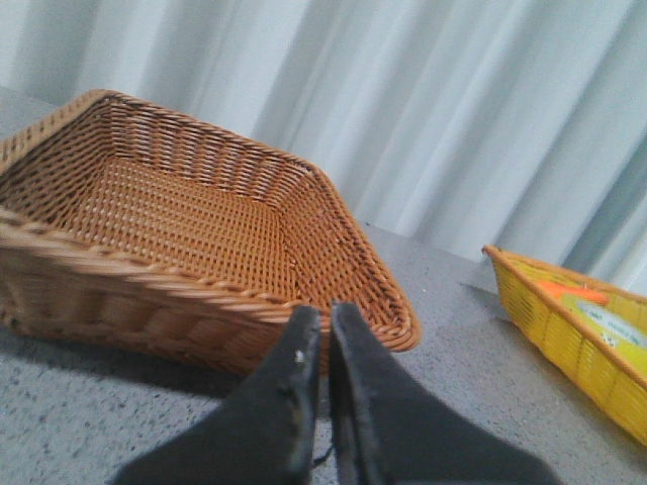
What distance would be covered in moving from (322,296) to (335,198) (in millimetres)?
124

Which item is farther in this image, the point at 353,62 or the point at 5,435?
the point at 353,62

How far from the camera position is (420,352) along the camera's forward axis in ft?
1.324

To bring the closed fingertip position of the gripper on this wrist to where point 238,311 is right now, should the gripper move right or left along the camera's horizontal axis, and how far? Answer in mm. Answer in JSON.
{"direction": "left", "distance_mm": 38}

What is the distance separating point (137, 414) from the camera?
0.228 metres

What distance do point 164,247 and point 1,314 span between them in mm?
124

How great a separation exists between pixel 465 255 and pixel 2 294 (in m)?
0.677

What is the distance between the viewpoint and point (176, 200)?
0.435 m

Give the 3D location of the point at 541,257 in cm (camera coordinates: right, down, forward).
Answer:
(36.1, 5.8, 83.5)

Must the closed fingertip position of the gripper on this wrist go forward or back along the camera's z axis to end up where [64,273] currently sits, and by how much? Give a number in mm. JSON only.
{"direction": "forward", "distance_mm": 90}

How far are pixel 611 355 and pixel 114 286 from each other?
0.373 metres

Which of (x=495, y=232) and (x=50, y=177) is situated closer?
(x=50, y=177)

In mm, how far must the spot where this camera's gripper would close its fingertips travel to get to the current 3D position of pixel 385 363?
35

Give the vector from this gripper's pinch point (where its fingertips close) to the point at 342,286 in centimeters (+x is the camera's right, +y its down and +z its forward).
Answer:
(1.3, 1.3, 23.7)

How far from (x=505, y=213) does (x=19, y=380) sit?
2.251ft

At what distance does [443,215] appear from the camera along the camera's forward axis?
0.795 meters

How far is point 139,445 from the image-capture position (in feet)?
0.703

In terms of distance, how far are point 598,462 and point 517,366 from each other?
10.6 centimetres

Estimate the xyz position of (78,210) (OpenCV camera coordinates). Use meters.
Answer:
(-0.169, -0.008, 0.346)

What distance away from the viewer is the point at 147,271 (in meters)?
0.211

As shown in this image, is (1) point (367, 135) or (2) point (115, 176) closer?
(2) point (115, 176)

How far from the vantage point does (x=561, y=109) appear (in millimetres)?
718

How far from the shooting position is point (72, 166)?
13.75 inches

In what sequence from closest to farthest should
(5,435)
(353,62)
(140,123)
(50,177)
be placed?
(5,435) < (50,177) < (140,123) < (353,62)

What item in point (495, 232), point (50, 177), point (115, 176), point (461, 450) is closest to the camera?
point (461, 450)

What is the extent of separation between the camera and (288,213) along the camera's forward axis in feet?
1.641

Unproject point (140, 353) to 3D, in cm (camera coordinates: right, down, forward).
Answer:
(-9.7, 6.9, 26.3)
